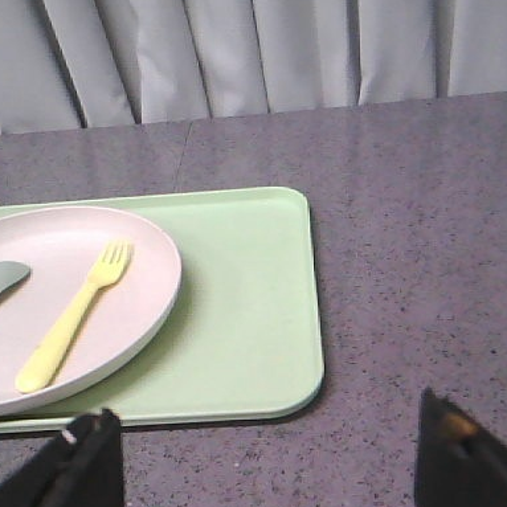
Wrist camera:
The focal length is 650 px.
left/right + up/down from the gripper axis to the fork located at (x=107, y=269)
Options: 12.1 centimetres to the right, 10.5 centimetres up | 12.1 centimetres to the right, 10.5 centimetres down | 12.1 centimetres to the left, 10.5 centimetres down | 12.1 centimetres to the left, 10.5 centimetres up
12.1 centimetres to the left, 10.5 centimetres down

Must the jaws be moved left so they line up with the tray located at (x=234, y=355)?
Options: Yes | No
Yes

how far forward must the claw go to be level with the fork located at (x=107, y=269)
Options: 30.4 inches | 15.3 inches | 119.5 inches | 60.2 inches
15.3 inches

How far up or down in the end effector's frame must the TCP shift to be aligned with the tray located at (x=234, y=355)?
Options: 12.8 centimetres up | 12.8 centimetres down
12.8 centimetres down

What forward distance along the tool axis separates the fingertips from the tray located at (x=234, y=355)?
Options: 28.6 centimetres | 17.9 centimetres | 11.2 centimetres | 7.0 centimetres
28.6 centimetres

